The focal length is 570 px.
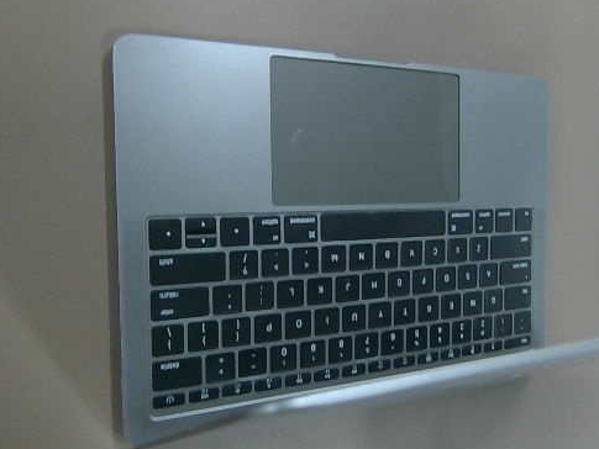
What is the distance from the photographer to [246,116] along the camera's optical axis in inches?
12.50

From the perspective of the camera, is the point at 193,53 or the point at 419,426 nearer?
the point at 193,53

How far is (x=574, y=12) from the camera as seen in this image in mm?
440

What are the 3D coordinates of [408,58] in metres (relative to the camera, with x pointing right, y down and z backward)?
(0.071, -0.108, -0.373)

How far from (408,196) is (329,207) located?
0.189 ft

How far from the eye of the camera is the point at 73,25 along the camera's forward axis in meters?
0.285

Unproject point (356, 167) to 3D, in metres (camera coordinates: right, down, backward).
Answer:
(0.034, -0.035, -0.349)

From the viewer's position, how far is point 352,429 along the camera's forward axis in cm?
36.7

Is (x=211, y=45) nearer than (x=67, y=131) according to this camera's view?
No

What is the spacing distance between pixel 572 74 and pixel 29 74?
1.247ft

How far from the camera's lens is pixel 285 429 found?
347 millimetres

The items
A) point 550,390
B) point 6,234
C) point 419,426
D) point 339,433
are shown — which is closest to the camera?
point 6,234

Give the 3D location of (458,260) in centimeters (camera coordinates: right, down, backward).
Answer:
(10.7, 2.4, -38.6)

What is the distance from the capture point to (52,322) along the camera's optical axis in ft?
0.941

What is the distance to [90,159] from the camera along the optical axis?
0.291 meters

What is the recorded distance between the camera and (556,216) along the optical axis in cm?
44.0

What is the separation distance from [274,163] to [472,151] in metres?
0.146

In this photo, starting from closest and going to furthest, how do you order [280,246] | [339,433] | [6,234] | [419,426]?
1. [6,234]
2. [280,246]
3. [339,433]
4. [419,426]

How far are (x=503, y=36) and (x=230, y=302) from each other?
0.271 meters

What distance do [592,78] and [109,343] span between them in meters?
0.403

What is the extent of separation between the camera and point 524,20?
417mm

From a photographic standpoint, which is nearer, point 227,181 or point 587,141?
point 227,181
